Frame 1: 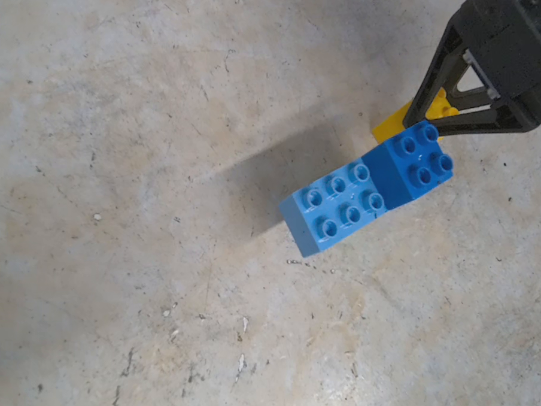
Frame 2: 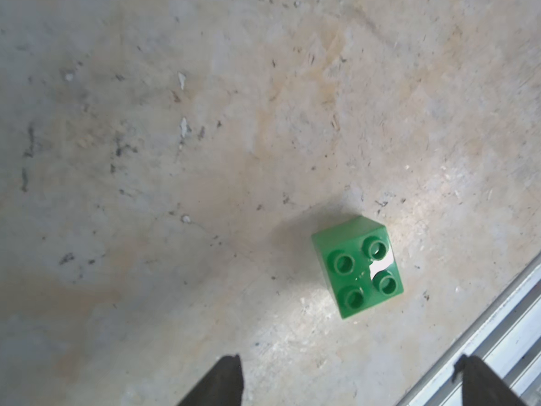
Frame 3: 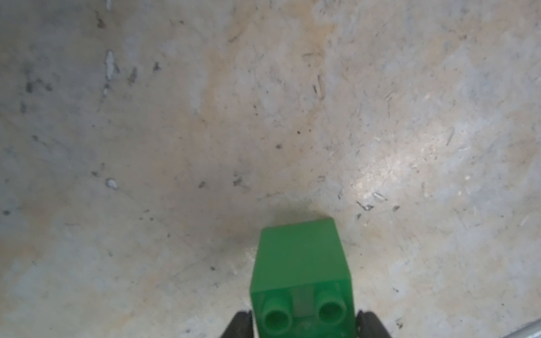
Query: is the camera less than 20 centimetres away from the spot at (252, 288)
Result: yes
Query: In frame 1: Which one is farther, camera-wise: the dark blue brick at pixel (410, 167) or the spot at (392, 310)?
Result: the spot at (392, 310)
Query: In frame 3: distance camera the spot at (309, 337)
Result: ~8.4 centimetres
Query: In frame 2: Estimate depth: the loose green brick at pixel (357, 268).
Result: ~13.0 centimetres
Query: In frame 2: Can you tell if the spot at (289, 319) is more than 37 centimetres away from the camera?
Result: no
